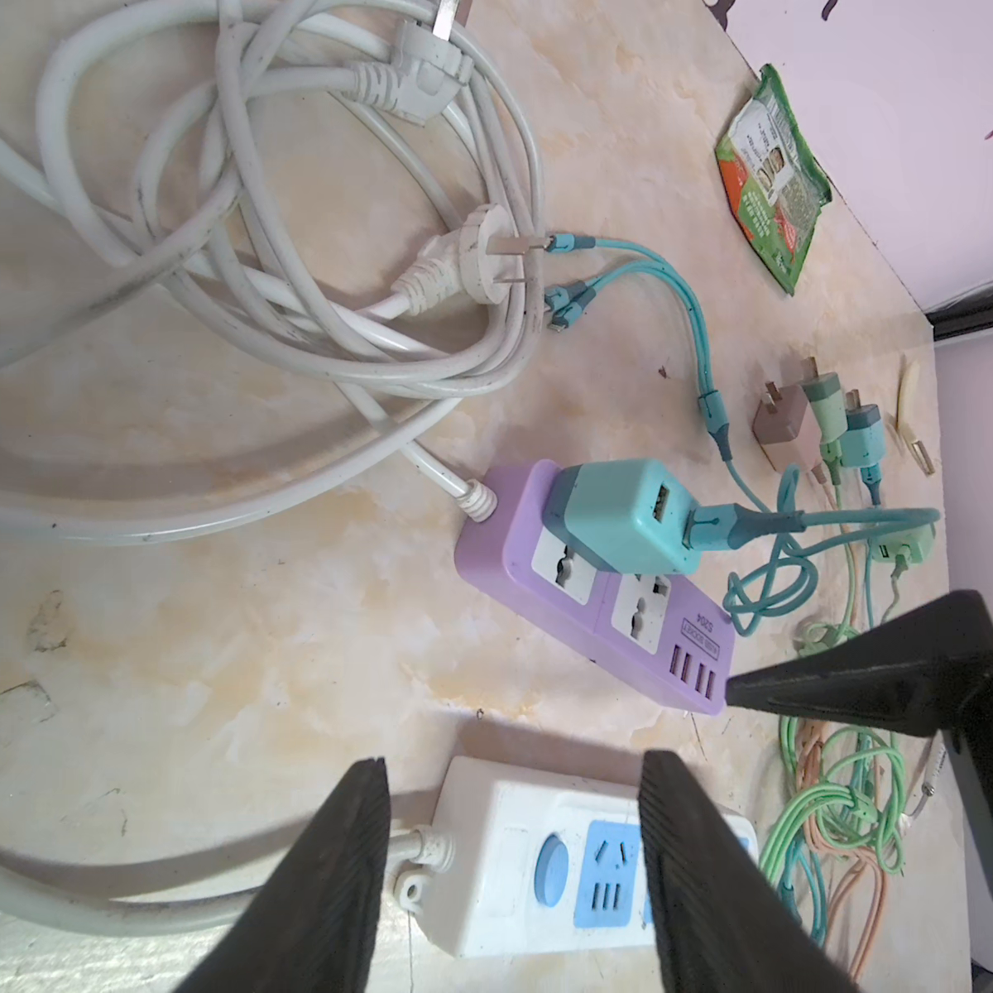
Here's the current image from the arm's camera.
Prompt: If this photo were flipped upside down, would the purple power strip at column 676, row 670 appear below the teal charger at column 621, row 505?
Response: no

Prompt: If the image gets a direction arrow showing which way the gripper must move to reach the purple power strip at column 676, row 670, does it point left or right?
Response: right

